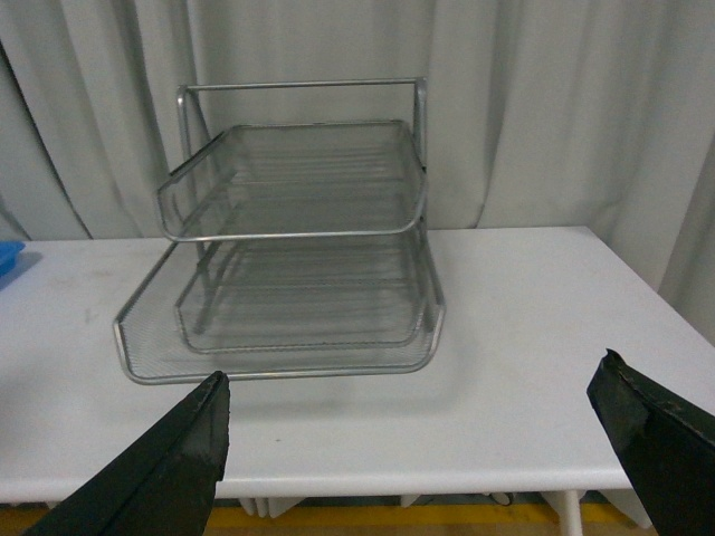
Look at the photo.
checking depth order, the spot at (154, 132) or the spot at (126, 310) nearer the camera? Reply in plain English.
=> It looks like the spot at (126, 310) is nearer.
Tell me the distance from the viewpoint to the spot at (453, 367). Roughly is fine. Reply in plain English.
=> Estimated at 48 centimeters.
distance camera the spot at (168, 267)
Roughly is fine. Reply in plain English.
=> 47 centimeters.
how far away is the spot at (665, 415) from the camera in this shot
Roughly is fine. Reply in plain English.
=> Around 8 centimeters.
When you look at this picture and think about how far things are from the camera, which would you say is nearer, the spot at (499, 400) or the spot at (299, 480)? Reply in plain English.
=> Going with the spot at (299, 480).
